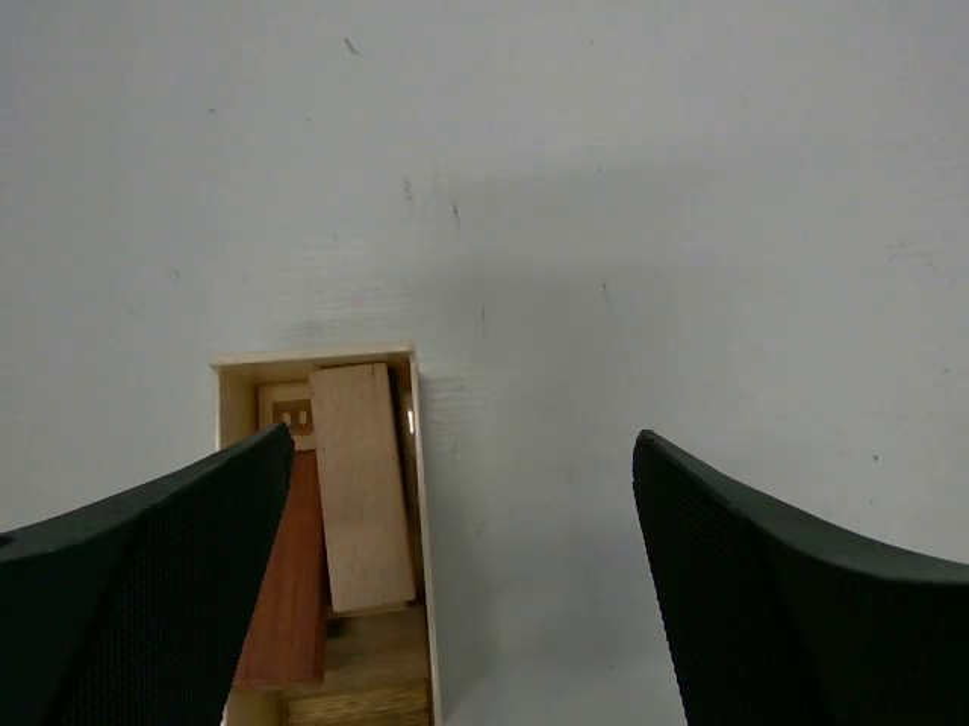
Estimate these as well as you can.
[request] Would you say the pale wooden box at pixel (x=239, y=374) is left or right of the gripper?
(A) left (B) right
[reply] A
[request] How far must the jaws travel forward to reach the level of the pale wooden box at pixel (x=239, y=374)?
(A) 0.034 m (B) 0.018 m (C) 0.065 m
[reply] C
